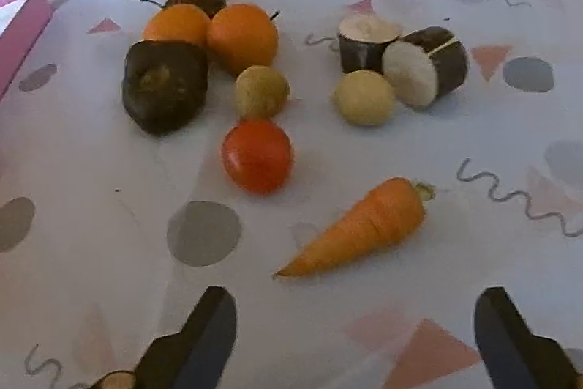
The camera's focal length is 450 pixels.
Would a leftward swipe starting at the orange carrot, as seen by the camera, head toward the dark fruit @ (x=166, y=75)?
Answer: yes
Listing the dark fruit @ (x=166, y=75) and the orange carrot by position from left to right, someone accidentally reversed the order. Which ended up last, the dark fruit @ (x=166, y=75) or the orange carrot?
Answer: the dark fruit
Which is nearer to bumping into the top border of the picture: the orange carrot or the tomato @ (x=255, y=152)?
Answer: the tomato
